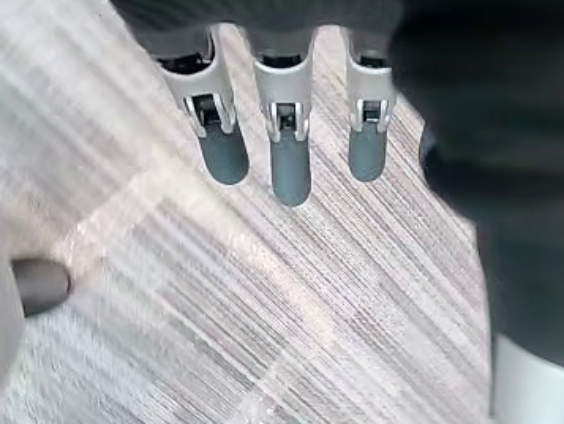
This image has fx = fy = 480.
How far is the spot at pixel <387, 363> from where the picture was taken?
Approximately 598 mm.
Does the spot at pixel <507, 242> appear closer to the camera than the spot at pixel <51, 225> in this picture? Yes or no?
Yes.
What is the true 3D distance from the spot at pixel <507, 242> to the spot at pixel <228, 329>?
Roughly 510 mm.
